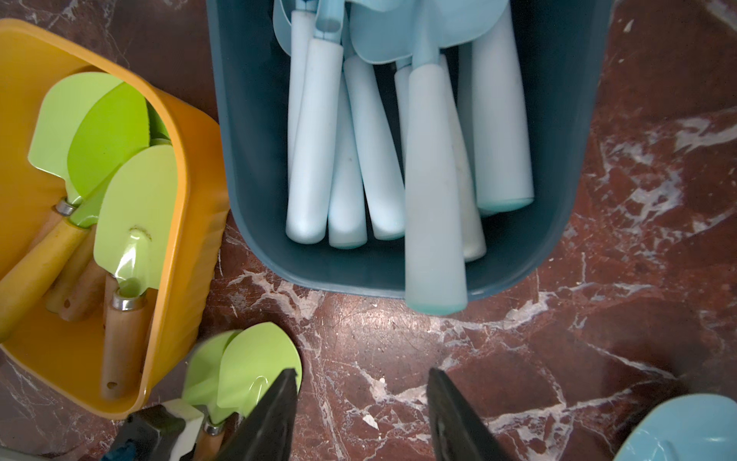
How should the gripper move sideways to get away from the yellow box seen at <204, 223>: to the left or to the right?
(a) right
(b) left
(a)
In relation to the pale blue shovels, is the dark blue box seen at <247, 160> right or left in the image?
(a) right
(b) left
(b)
Considering only up and down in the image, which one takes the gripper toward the dark blue box seen at <247, 160>?
(a) up
(b) down
(a)
Does pushing the gripper 7 centimetres ahead make its fingertips undershoot the dark blue box seen at <247, 160>?
(a) No
(b) Yes
(b)
If the gripper were moved 21 centimetres forward, would its fingertips pass beyond the pale blue shovels?
(a) No
(b) Yes
(b)
